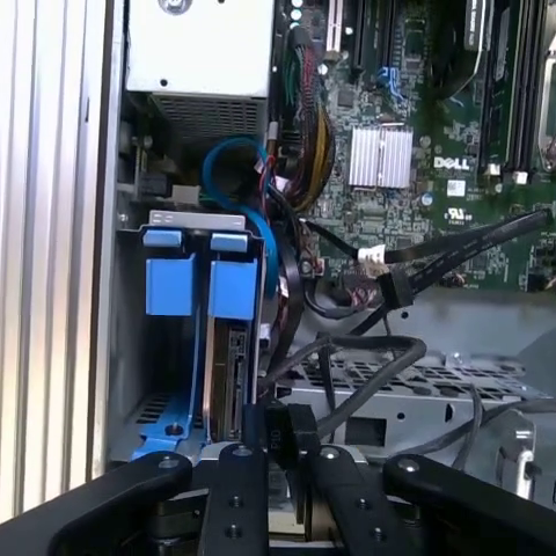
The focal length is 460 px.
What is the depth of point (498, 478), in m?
0.233
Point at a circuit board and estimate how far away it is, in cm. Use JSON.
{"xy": [451, 197], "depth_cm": 33.8}
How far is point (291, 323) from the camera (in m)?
0.253
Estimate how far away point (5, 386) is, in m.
0.376
